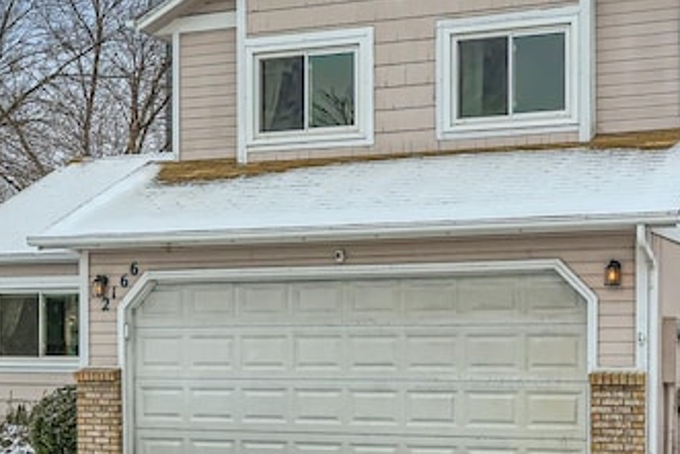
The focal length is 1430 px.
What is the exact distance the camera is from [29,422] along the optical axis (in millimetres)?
19113

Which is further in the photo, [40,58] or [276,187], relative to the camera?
[40,58]

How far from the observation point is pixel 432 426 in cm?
1384

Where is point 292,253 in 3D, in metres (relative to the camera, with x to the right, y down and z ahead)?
(-0.47, 0.27, 14.43)

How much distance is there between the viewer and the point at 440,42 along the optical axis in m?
14.8

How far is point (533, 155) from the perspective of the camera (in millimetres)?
14189

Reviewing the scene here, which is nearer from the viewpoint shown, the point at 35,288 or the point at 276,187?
the point at 276,187

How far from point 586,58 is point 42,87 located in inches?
805

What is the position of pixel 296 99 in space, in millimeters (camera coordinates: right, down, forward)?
(-472, -1396, 15648)

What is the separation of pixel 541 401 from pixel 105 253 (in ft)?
16.4

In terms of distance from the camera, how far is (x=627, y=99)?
1410 cm

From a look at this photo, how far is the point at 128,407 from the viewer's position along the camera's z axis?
15251 millimetres

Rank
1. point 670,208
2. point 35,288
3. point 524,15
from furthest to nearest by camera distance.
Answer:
point 35,288 → point 524,15 → point 670,208

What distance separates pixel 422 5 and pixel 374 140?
152 centimetres

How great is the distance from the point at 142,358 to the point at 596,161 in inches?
207

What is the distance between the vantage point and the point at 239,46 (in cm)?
1588

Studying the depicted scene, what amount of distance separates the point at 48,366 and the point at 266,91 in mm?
6702

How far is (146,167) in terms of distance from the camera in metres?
17.2

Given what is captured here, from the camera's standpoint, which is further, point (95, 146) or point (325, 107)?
point (95, 146)

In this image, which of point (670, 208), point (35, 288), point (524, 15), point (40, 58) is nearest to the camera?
point (670, 208)

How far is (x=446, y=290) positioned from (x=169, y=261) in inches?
120

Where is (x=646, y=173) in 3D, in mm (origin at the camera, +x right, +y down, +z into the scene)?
(2805, -489, 13010)

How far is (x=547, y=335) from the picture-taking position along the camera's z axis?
1337cm
